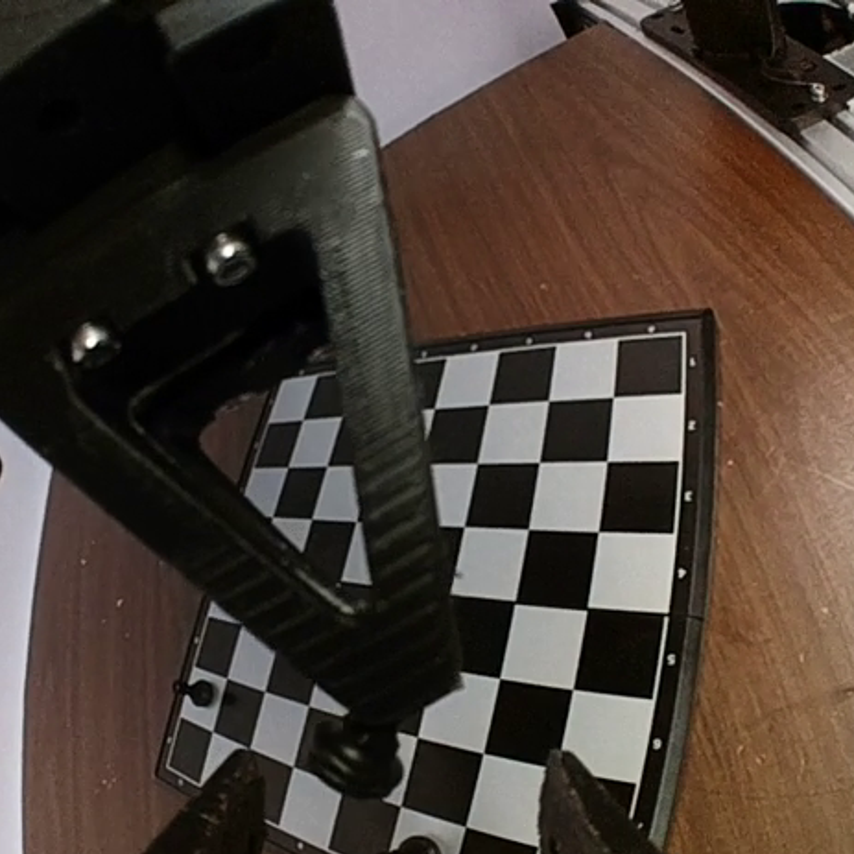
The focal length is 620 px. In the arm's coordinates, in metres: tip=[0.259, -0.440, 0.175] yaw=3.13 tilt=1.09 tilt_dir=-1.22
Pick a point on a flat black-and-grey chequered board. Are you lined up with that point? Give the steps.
Flat black-and-grey chequered board: at (602, 498)
Where the gripper would land if lowered straight down: (403, 782)
Offset right in the picture ≈ 0.004 m
Offset up in the picture ≈ 0.113 m
Picture right, in the arm's axes = (cos(yaw), sin(yaw)) = (cos(3.13), sin(3.13)) = (-1.000, 0.012)
Picture up, in the arm's axes = (-sin(yaw), cos(yaw)) = (-0.012, -1.000)
Move = offset right × picture right + offset up × picture up = 0.004 × (-1.000, 0.012) + 0.113 × (-0.012, -1.000) = (-0.005, -0.113) m
New position = tip + move = (0.259, -0.440) + (-0.005, -0.113) = (0.254, -0.553) m
Distance to move = √((-0.005)² + (-0.113)²) = 0.113 m
Lined up (within 0.02 m)? 0.113 ≥ 0.02, so no
